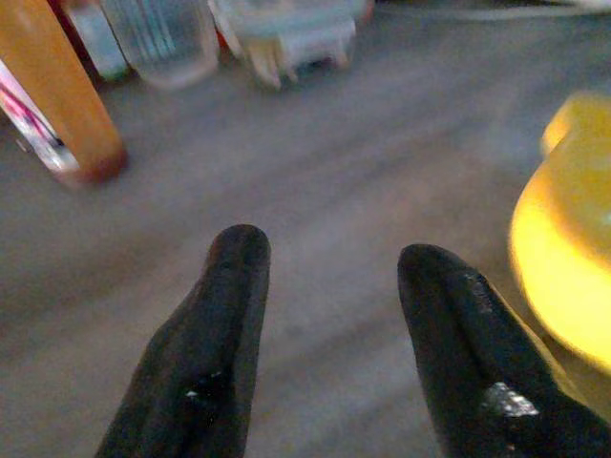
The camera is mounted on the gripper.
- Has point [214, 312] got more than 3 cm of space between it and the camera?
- yep
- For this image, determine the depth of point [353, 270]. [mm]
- approximately 198 mm
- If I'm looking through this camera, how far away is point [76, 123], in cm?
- approximately 22.2 cm
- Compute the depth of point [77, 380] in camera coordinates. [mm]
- approximately 174 mm
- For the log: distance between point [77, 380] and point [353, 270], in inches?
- approximately 5.5 in
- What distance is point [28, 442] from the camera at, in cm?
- approximately 15.9 cm
